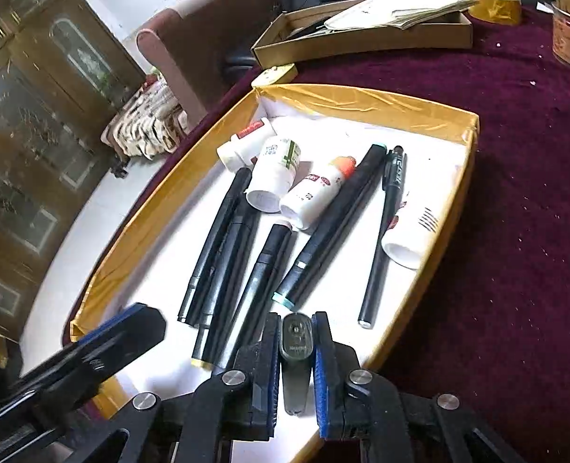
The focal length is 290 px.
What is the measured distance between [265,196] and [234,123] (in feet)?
0.389

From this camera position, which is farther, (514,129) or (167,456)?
(514,129)

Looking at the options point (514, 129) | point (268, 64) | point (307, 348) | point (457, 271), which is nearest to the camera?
point (307, 348)

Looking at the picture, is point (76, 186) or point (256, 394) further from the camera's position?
point (76, 186)

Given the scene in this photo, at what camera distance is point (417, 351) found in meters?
0.139

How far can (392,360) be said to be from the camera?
0.466 feet

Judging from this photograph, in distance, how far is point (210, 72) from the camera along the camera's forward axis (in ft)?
3.947

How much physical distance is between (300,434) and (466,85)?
33.9 centimetres

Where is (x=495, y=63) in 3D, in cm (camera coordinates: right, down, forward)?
(24.9, -20.8, 23.5)

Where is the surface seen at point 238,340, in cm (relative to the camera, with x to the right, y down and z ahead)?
(-3.0, 6.9, 17.3)

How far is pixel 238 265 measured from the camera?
0.680 feet

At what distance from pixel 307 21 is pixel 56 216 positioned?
9.618ft

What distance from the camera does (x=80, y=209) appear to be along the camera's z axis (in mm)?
2446

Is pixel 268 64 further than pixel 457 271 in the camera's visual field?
Yes

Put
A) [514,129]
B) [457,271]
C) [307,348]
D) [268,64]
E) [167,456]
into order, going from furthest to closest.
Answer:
[268,64] → [514,129] → [457,271] → [307,348] → [167,456]

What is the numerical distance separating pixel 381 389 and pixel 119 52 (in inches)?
136.95

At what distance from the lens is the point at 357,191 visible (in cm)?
19.7

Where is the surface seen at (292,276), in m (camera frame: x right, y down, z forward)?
(0.004, 0.028, 0.179)

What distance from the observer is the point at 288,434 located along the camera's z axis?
0.445 feet

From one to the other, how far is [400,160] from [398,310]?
12.6cm

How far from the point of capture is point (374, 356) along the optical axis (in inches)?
4.41

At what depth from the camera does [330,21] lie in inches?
14.33
